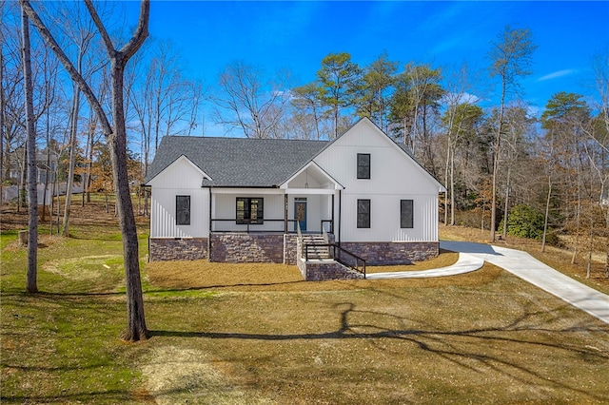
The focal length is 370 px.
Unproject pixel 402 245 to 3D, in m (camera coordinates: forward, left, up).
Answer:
(18.62, -4.95, -2.20)

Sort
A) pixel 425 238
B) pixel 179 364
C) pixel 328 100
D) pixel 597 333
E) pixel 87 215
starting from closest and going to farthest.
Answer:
1. pixel 179 364
2. pixel 597 333
3. pixel 425 238
4. pixel 87 215
5. pixel 328 100

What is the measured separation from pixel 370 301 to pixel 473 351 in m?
4.01

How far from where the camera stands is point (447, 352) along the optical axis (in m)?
8.35

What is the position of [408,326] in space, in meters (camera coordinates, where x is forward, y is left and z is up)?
(9.93, -2.82, -3.36)

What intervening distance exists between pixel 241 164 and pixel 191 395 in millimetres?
14889

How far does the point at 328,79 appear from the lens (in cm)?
3562

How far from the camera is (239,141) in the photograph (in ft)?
72.4

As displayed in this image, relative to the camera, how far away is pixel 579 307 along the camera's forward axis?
12.3m

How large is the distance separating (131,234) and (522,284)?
1426 cm

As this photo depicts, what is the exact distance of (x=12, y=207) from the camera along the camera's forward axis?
1104 inches

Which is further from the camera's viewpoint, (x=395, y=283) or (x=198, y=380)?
(x=395, y=283)

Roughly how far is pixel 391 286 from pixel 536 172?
2472 cm

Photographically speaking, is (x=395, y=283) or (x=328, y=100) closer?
(x=395, y=283)

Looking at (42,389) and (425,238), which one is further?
(425,238)

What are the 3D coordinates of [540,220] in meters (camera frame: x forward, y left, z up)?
(28.88, -18.61, -1.39)

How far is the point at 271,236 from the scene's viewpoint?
58.0 feet

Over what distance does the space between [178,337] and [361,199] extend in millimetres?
11990

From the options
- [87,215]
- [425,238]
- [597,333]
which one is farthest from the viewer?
[87,215]

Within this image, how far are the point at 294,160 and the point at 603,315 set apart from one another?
1501 centimetres

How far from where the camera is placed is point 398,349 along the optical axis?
8422 mm

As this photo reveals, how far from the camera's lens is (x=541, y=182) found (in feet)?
90.5

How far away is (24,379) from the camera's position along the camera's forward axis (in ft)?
20.5
